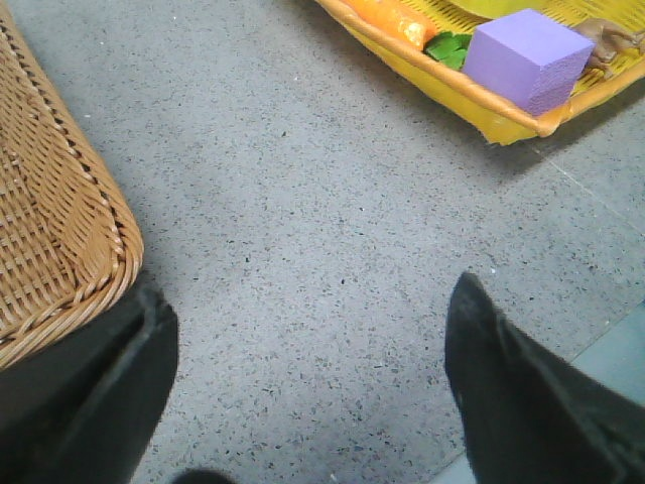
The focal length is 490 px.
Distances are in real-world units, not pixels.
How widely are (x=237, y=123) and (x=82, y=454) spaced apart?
33.3 centimetres

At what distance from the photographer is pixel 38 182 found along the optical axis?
308 millimetres

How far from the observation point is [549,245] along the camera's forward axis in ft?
1.07

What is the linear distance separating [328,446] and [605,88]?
26.8cm

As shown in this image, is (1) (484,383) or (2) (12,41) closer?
(1) (484,383)

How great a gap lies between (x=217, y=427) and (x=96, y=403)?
7.52 inches

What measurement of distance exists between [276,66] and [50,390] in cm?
39.7

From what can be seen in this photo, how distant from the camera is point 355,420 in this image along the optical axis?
10.00 inches

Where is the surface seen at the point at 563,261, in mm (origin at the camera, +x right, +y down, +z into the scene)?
(153, 27, 318)

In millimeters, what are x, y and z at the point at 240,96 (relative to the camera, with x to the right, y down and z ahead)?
(-68, -101, 407)

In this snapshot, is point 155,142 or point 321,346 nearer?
point 321,346

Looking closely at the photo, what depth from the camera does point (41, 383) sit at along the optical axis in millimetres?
70

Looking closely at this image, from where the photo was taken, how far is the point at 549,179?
14.18 inches

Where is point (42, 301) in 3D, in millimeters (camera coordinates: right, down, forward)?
(-153, 45, 273)

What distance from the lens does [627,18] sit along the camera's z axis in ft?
1.51

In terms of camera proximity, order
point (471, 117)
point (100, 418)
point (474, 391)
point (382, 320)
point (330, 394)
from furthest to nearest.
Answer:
point (471, 117)
point (382, 320)
point (330, 394)
point (474, 391)
point (100, 418)

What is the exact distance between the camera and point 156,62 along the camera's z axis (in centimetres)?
43.1

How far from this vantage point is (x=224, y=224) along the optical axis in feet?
1.07

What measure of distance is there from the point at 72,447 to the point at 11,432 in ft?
0.04

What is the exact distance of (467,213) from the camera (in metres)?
0.34

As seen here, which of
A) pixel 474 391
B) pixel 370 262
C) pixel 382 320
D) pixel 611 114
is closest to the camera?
pixel 474 391

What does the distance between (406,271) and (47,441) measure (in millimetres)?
259

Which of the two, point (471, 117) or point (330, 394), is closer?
point (330, 394)
